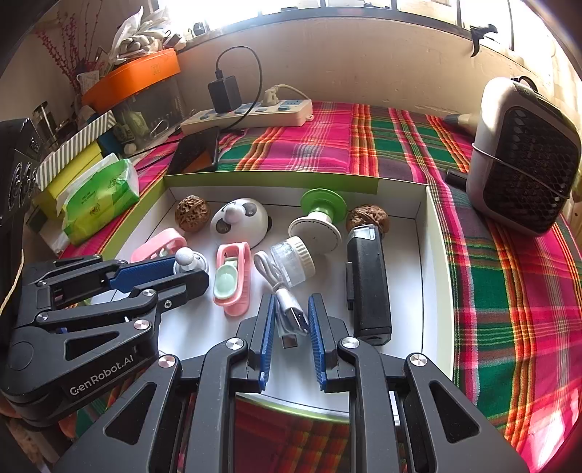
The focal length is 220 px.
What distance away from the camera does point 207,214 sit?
17.7cm

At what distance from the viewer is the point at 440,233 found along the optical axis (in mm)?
107

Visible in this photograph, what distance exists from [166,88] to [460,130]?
25.26 inches

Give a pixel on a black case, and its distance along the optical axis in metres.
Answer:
(367, 284), 0.106 metres

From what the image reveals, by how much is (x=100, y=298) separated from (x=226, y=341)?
5.92 inches

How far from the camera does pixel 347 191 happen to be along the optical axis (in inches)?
6.23

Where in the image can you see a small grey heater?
(524, 156)

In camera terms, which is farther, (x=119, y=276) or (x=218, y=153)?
(x=218, y=153)

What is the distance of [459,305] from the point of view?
112 mm

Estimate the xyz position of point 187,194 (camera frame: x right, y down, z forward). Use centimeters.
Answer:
(-10.4, -5.1, 20.8)

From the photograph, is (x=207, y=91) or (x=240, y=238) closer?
(x=240, y=238)

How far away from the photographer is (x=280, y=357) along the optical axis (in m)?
0.113

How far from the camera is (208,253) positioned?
0.168m

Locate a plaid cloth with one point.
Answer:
(509, 291)

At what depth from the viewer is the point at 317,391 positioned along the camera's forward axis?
0.322 feet

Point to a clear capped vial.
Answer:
[293, 260]

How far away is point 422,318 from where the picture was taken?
11.2 cm

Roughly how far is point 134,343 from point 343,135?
0.309m

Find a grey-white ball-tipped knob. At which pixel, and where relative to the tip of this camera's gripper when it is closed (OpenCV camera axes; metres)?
(189,260), offset (-0.063, -0.026, 0.001)

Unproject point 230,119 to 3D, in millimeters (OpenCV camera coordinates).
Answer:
(-101, -211, 329)

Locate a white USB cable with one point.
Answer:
[287,313]

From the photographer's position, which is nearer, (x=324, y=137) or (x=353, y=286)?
(x=353, y=286)

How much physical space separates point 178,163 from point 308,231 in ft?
0.771
